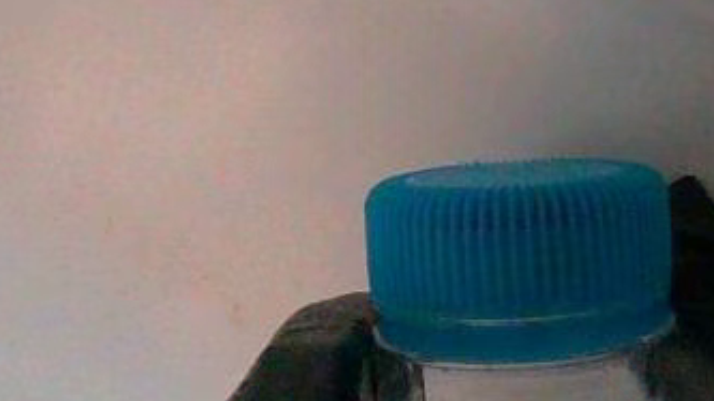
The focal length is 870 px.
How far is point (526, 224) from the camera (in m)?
0.075
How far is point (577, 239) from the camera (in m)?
0.076
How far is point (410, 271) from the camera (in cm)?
7.9
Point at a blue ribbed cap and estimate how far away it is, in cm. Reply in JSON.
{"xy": [500, 260], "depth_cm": 7.5}
